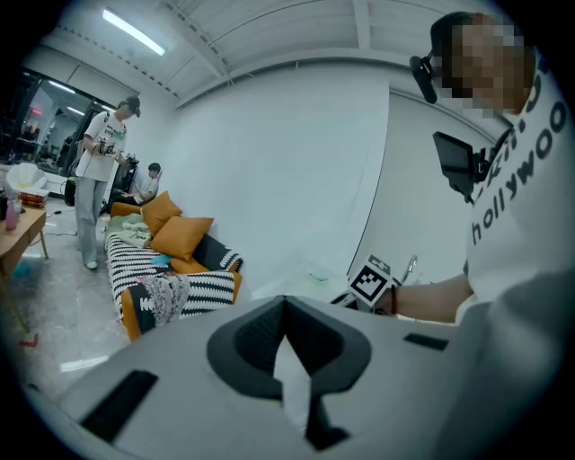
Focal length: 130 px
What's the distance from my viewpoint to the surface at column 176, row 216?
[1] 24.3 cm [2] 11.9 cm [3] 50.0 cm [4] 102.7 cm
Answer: [4] 102.7 cm
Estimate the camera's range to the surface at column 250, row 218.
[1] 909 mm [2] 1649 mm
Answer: [1] 909 mm
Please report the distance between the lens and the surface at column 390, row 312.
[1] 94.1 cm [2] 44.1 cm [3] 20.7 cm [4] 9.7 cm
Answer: [3] 20.7 cm
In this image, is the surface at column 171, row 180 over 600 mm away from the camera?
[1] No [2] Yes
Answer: [2] Yes
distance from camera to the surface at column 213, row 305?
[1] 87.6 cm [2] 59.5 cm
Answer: [2] 59.5 cm
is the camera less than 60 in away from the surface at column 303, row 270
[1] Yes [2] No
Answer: [1] Yes
